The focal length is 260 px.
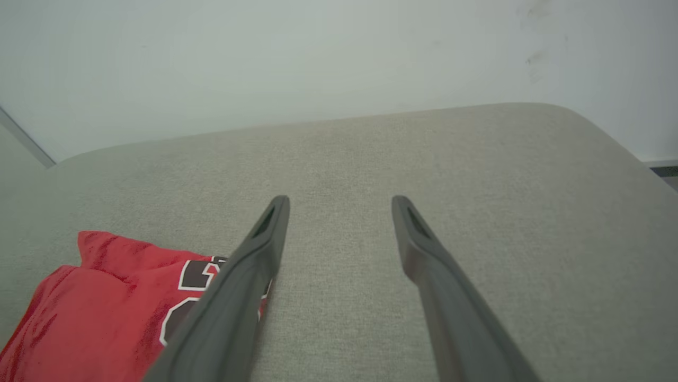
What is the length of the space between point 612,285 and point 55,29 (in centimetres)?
106.5

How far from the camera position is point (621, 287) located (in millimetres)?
195

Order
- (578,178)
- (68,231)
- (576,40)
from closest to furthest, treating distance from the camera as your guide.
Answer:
(578,178) < (68,231) < (576,40)

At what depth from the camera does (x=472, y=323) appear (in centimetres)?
6.0

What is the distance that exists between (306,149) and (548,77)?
550mm

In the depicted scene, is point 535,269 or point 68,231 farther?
point 68,231

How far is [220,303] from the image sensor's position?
6.2 centimetres

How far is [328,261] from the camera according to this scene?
0.802 feet

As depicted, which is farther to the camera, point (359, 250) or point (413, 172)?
point (413, 172)

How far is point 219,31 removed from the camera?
54.8cm

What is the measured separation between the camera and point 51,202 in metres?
0.413

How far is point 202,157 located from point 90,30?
1.564 feet

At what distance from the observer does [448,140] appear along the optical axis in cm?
36.5

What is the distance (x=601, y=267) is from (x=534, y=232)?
5.5 centimetres

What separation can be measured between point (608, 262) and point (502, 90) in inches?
18.80

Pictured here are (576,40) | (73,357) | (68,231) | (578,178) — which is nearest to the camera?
(73,357)

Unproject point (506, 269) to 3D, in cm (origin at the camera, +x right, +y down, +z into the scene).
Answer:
(14.4, 7.0, 21.7)

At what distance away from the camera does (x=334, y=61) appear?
22.30 inches

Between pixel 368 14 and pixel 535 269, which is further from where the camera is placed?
pixel 368 14

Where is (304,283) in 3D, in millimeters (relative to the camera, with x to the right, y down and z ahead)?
(-30, 86, 233)

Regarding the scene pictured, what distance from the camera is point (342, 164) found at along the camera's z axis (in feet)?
1.161

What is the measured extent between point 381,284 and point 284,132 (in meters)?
0.334

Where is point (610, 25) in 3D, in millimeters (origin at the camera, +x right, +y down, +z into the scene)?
(531, -312, 469)
